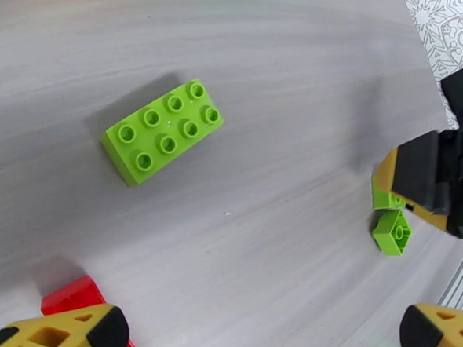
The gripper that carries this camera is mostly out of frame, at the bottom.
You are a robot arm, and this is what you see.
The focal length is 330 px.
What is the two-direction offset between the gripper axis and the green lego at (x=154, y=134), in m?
0.052 meters to the left, then 0.027 meters up
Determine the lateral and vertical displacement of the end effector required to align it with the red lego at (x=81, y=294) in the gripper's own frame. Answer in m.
0.080 meters to the left, then 0.021 meters down
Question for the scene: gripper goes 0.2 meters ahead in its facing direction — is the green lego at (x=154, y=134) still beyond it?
Nope
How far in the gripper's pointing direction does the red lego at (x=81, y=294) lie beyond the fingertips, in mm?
30 millimeters
